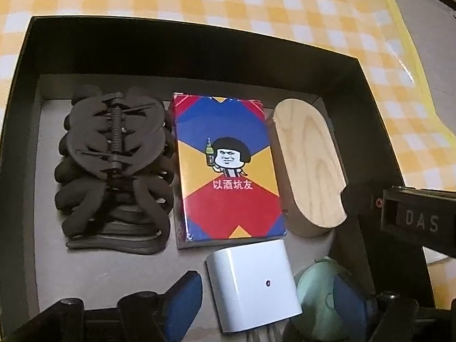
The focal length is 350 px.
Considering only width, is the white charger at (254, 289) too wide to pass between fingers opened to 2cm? yes
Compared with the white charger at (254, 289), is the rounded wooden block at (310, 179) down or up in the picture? up
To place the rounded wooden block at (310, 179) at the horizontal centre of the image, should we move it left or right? left
